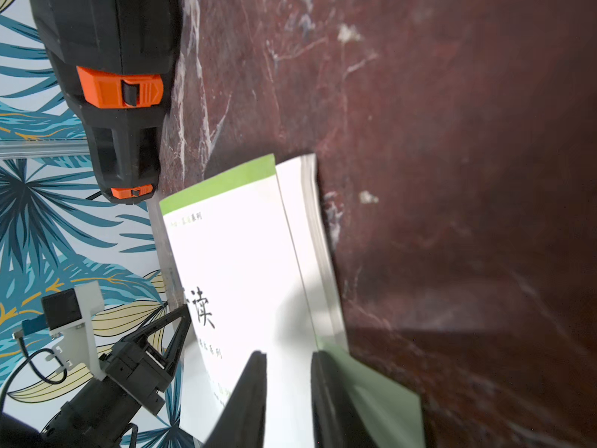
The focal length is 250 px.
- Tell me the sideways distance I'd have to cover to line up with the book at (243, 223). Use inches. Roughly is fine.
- Something like 1 in left.
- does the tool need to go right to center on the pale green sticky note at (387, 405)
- yes
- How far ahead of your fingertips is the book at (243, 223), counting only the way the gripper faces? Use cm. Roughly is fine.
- 4 cm from the fingertips.
